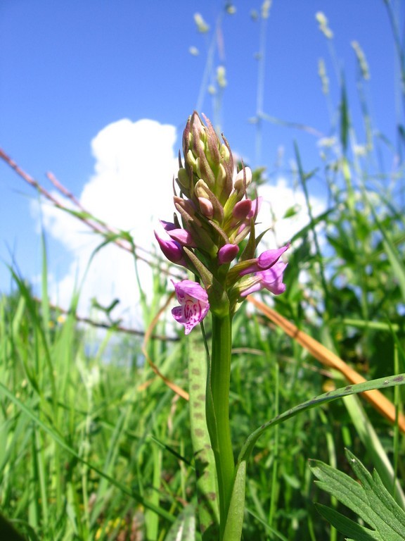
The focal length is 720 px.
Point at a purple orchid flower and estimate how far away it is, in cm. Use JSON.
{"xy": [190, 304], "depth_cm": 22.9}
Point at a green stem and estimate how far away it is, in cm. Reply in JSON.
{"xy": [221, 411], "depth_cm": 21.5}
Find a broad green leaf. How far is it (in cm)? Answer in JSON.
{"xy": [202, 442], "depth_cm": 24.0}
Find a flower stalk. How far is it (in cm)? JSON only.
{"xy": [218, 284], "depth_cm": 21.7}
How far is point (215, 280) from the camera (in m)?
0.219
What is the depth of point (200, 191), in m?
0.221
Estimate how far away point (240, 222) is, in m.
0.231
